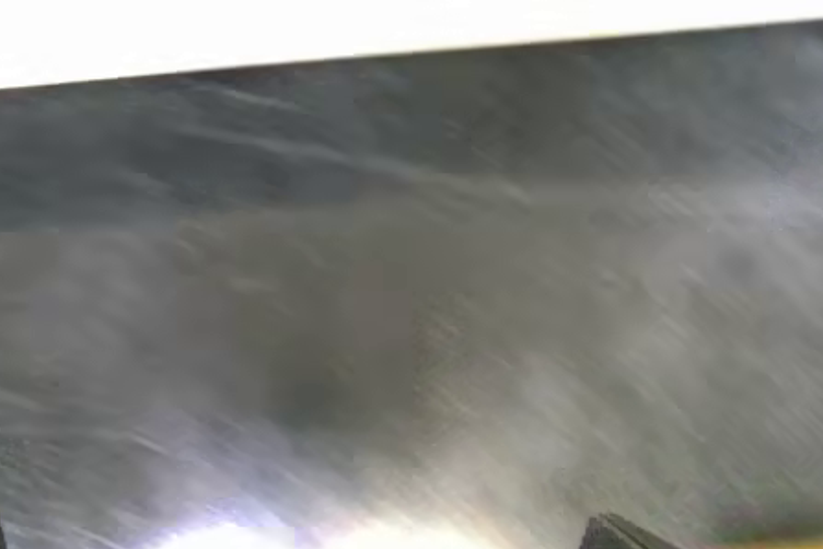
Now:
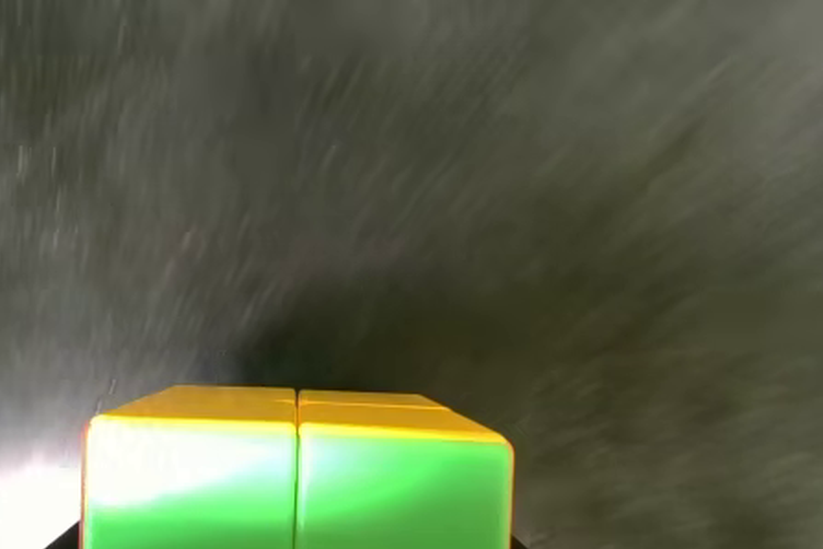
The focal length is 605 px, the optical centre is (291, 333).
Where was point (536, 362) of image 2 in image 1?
out of view
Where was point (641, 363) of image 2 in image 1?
out of view
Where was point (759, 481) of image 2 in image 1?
out of view
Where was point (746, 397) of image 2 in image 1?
out of view
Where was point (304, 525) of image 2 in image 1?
out of view
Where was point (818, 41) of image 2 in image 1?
out of view
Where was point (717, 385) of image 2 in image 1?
out of view
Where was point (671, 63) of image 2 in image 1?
out of view
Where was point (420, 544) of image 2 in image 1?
out of view
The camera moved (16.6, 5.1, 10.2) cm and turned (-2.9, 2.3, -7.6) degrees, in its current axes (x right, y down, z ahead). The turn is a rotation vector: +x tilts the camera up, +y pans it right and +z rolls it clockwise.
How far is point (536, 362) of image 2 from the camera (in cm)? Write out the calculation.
Match in image 1: out of view, so can't triangulate
Depth: about 15.3 cm
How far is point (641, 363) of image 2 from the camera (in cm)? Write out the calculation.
Match in image 1: out of view, so can't triangulate
Depth: about 15.4 cm
